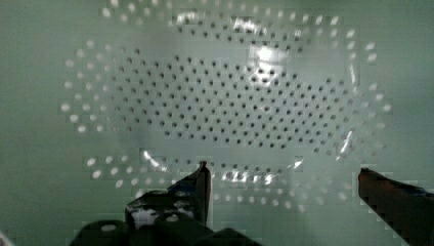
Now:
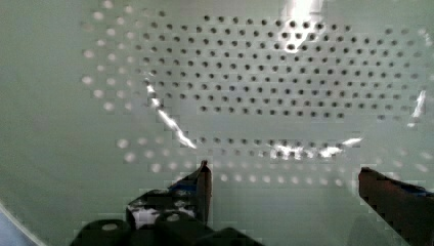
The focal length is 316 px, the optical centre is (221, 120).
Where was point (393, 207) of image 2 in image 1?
on the gripper
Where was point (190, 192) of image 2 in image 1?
on the gripper
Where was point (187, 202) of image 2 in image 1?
on the gripper
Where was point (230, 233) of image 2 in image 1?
on the gripper
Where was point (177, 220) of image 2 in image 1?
on the gripper
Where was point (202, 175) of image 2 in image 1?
on the gripper
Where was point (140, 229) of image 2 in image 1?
on the gripper
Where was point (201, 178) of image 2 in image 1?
on the gripper
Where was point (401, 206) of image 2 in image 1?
on the gripper
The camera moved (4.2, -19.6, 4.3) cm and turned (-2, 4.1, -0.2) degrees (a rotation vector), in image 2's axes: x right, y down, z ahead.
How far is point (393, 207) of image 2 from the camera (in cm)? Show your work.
Same point in image 1: it moves with the camera, so can't triangulate
Depth: about 14.1 cm
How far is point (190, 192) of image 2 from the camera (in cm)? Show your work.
Same point in image 1: it moves with the camera, so can't triangulate
Depth: about 12.4 cm
